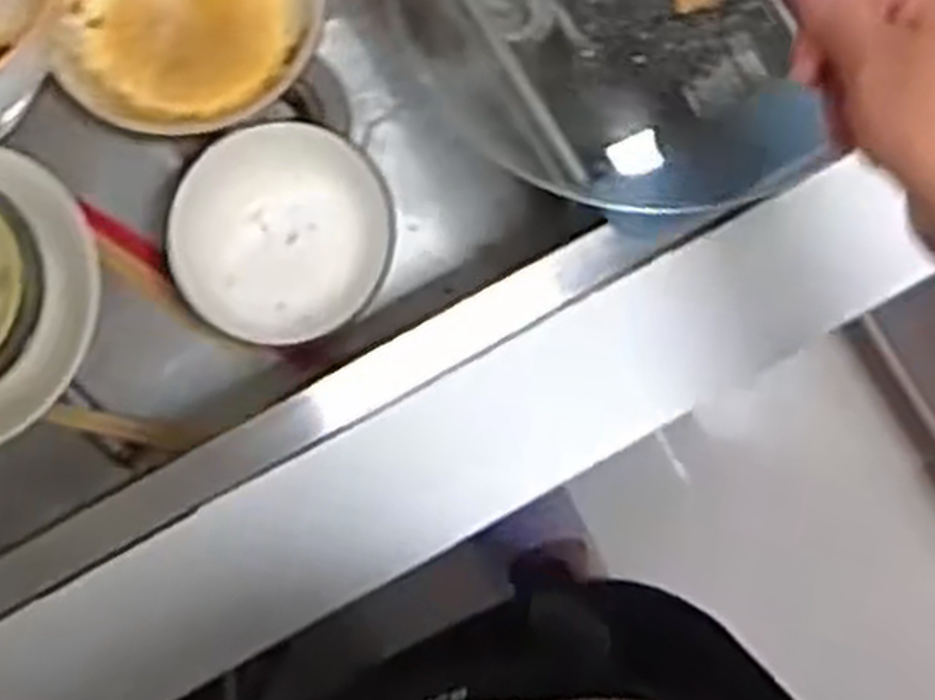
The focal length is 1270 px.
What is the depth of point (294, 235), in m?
0.717
